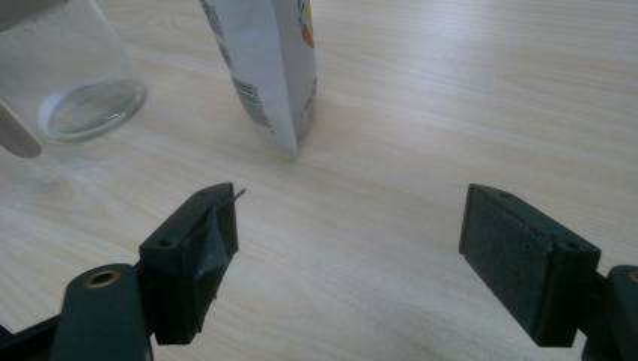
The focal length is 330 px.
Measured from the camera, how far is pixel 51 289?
0.528 ft

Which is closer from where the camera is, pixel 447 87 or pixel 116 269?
pixel 116 269

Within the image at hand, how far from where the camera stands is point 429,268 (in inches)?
5.75

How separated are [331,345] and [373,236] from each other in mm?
52

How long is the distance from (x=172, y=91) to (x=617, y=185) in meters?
0.284

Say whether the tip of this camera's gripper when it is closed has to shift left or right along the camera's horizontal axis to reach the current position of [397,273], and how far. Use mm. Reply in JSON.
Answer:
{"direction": "right", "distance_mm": 27}

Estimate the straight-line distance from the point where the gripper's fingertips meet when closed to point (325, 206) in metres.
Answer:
0.060

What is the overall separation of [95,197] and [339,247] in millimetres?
149

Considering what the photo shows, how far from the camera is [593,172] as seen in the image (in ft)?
0.546

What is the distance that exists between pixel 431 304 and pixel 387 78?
15.5 cm

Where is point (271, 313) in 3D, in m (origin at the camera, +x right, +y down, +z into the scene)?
(-0.020, 0.058, 0.142)

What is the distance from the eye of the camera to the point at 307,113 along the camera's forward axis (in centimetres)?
18.7

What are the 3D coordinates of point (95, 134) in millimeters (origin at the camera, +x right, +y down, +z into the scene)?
(-157, -32, 229)

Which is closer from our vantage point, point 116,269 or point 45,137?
point 116,269

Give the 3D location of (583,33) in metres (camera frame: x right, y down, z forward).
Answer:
(0.194, -0.107, 0.238)

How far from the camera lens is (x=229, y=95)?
0.239 metres

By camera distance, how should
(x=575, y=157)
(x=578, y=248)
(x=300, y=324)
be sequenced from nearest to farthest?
1. (x=578, y=248)
2. (x=300, y=324)
3. (x=575, y=157)

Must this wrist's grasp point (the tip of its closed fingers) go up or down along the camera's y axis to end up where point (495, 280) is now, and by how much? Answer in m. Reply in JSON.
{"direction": "down", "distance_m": 0.019}

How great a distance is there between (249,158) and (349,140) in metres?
0.062

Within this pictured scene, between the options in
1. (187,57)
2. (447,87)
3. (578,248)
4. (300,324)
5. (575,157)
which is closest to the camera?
(578,248)

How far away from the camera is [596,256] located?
64 millimetres

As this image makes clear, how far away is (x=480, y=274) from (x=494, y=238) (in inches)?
0.51

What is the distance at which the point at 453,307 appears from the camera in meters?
0.135

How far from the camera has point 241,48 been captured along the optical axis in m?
0.147

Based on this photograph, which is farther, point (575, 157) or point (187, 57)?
point (187, 57)

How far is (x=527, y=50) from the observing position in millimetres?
233

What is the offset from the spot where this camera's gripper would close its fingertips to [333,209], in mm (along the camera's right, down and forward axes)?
(-1, 9, 58)
